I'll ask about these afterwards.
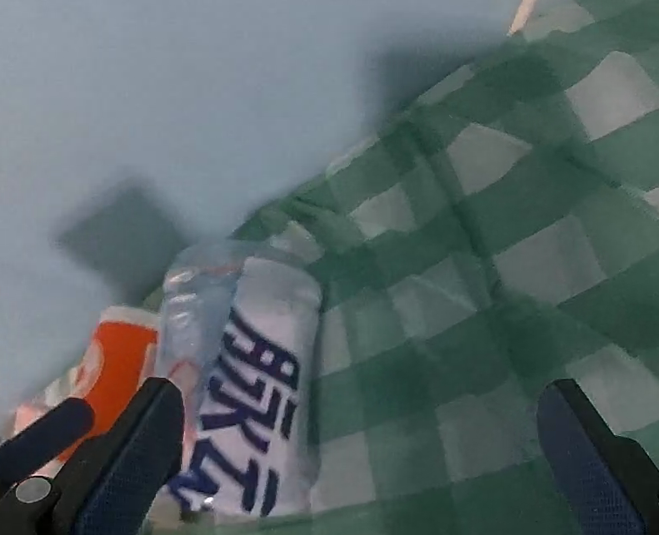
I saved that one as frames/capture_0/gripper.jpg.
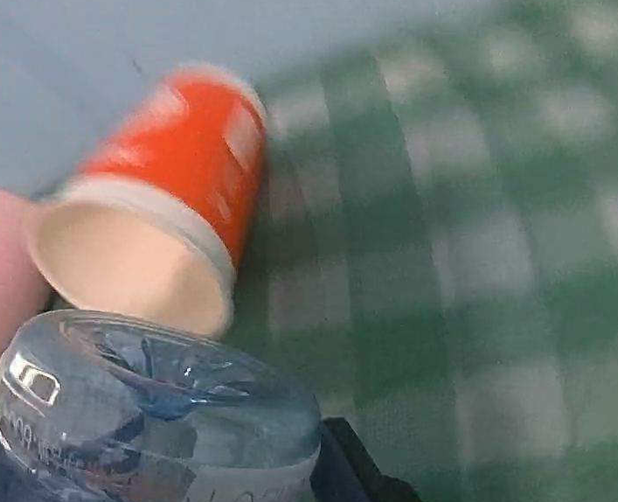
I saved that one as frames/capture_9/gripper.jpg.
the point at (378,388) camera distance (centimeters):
18
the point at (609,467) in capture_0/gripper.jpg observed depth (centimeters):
8
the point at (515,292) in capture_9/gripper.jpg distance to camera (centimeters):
18
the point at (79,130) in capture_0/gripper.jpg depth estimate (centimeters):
24
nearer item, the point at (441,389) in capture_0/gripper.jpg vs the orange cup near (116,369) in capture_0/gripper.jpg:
point at (441,389) in capture_0/gripper.jpg
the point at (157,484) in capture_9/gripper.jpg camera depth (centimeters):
8
